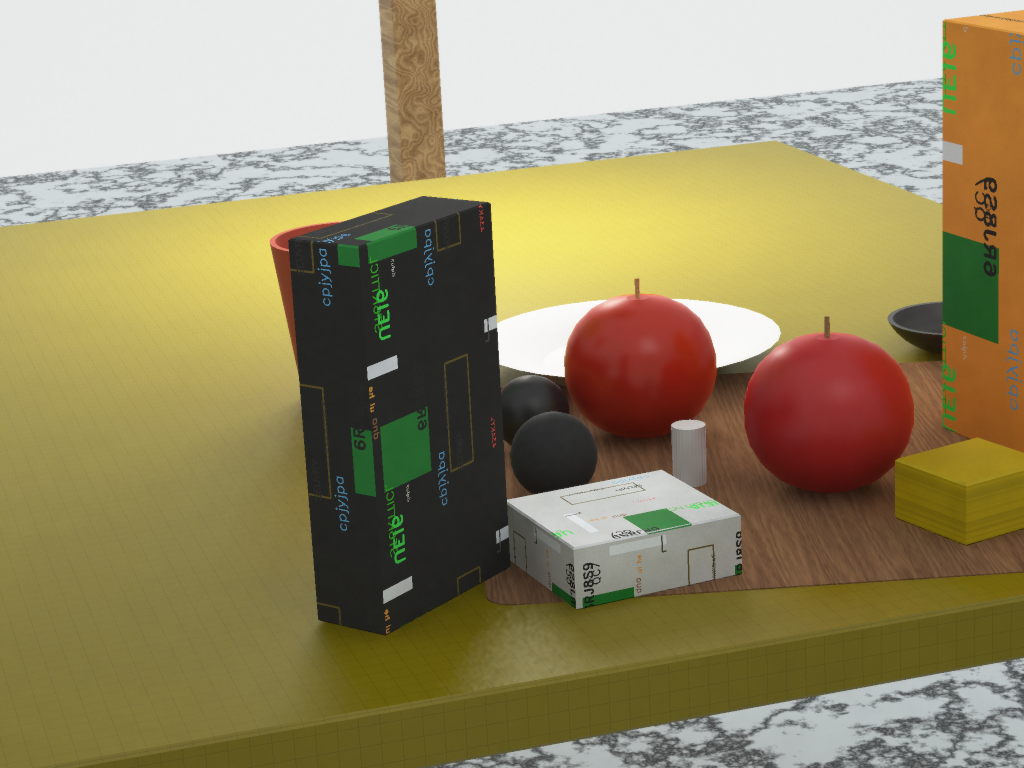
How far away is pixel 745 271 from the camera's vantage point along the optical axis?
1.59m

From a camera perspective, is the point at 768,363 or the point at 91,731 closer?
the point at 91,731

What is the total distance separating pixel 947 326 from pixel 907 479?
0.15 m

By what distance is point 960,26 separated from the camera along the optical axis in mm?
1166

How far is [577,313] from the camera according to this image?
144.8cm

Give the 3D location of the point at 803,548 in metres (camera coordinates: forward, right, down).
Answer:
(1.077, 0.132, 0.075)

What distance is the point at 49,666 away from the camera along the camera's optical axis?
0.99 meters

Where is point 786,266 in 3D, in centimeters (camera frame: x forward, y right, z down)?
(160.0, 18.5, -7.9)

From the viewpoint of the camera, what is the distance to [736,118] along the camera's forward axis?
19.008ft

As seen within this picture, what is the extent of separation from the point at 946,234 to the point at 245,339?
48.2 centimetres

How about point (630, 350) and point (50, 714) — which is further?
point (630, 350)

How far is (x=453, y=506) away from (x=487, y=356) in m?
0.07

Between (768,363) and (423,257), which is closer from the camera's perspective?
(423,257)

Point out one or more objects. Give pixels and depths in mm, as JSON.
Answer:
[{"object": "cap", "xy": [689, 452], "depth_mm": 1162}, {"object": "block", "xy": [962, 490], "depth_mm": 1063}]

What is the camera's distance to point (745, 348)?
1361 mm

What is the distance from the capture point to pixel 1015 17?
1.17 m

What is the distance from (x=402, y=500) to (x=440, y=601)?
0.188ft

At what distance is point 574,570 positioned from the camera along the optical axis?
3.324 feet
